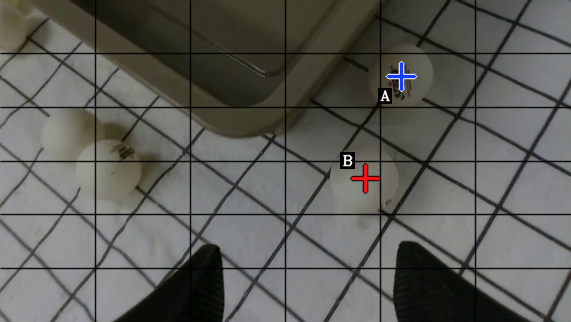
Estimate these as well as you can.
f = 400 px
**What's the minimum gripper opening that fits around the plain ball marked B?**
4.3 centimeters

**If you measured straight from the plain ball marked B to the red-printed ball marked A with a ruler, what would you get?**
6.9 centimeters

